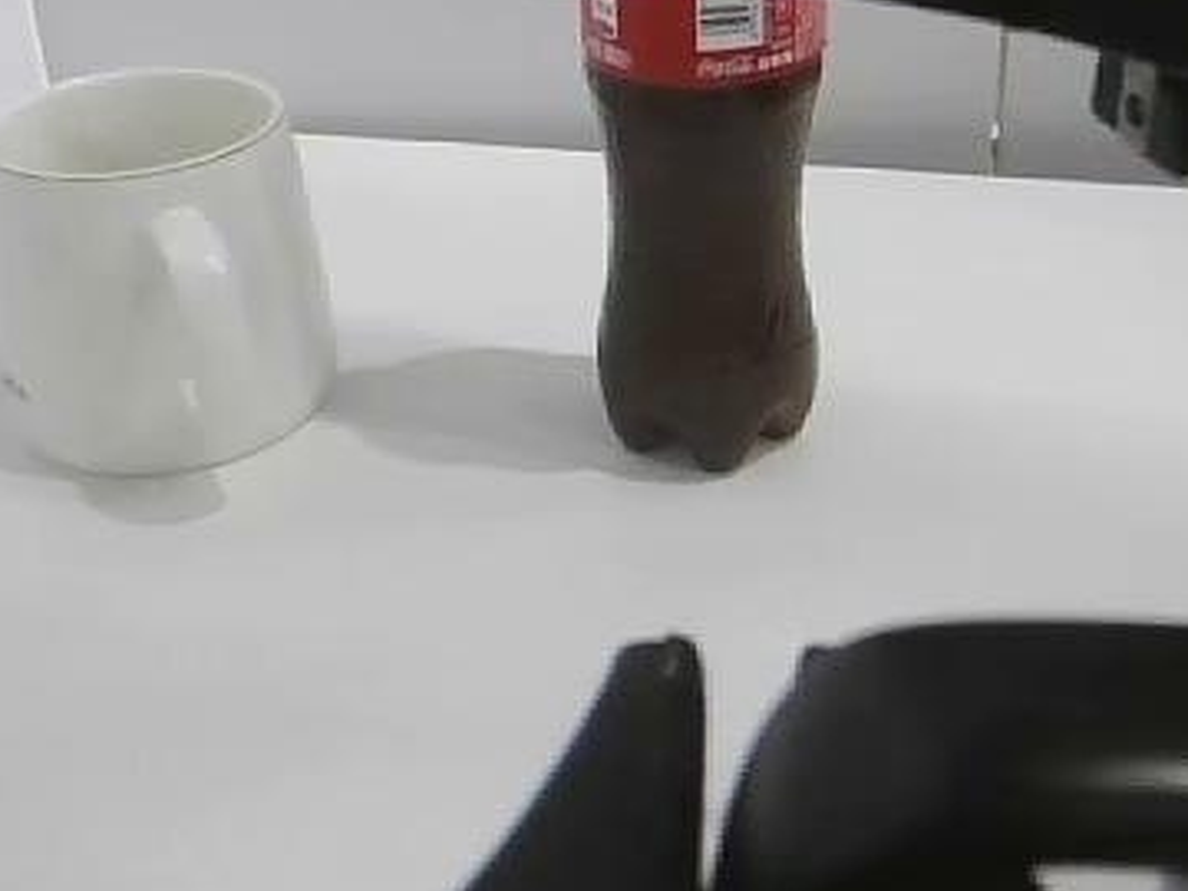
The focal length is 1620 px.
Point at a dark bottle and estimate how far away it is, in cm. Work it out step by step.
Pixel: (701, 67)
Edges: (612, 227), (800, 227)
Size in the image = 800 - 612 = 188 px
True size ≈ 4.9 cm
Distance = focal length × true size / size in the image = 1620 × 4.9 / 188 = 42.2 cm
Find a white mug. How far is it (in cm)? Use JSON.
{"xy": [160, 305], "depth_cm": 41.5}
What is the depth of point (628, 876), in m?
0.084
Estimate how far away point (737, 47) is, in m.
0.387
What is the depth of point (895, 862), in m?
0.075
